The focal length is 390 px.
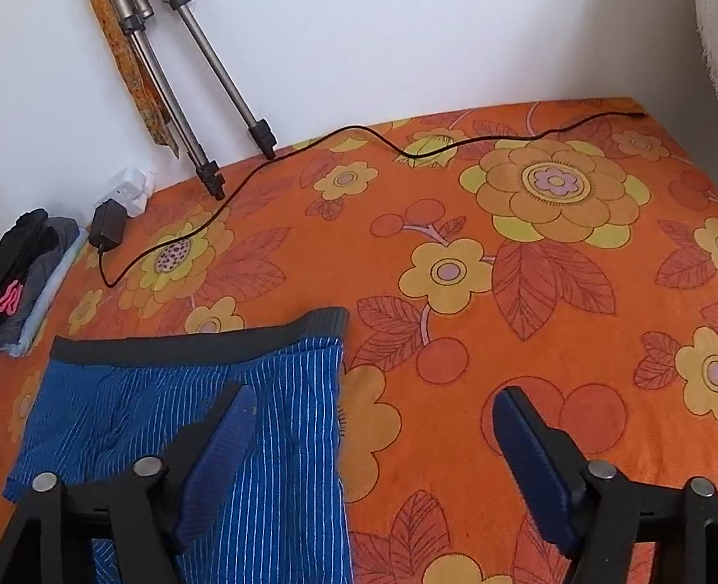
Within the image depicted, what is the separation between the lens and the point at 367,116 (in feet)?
1.496

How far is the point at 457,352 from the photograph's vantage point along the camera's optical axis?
0.233m

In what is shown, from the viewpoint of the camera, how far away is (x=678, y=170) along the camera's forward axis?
0.881ft

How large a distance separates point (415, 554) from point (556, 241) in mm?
232

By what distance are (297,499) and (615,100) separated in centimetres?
53.9

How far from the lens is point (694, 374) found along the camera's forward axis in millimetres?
166

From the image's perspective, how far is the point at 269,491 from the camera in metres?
0.200

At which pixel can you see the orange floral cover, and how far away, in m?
[557,280], 0.242 m

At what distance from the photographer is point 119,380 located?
0.288 metres

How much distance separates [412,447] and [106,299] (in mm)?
406

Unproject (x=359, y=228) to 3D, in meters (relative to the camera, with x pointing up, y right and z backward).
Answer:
(0.055, 0.001, -0.335)

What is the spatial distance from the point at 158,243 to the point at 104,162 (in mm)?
234

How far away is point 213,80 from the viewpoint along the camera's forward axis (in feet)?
1.366

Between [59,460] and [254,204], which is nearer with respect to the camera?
[59,460]

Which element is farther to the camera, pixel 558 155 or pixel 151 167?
pixel 151 167

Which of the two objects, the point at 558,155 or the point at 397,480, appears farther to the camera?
the point at 558,155

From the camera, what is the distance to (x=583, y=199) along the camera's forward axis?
28.1 centimetres

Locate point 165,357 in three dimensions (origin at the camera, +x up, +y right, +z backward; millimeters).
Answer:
(-56, -166, -299)
